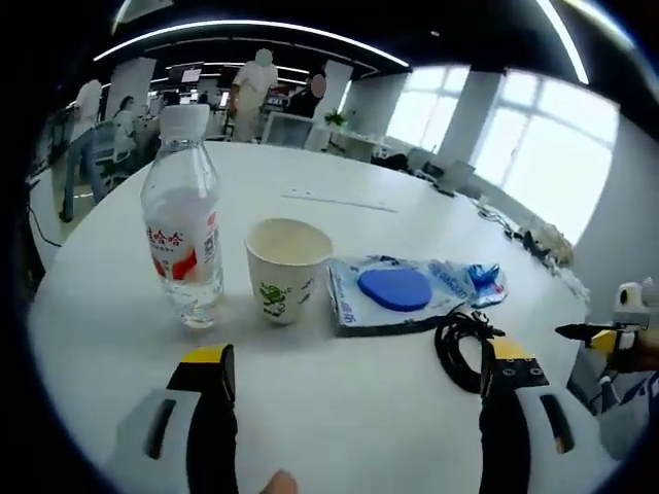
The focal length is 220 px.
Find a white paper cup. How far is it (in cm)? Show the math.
Position in the image: (286, 249)
Edge pixels: (259, 305), (300, 221)
Size in the image = sqrt((300 - 259)^2 + (305 - 221)^2) = 93 px
True size: about 8.5 cm
Depth = focal length * true size / size in the image = 220 * 8.5 / 93 = 20.1 cm
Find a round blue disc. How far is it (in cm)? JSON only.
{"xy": [402, 290], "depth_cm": 27.3}
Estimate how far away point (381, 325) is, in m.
0.21
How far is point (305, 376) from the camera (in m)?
0.16
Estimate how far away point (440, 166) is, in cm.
284.6
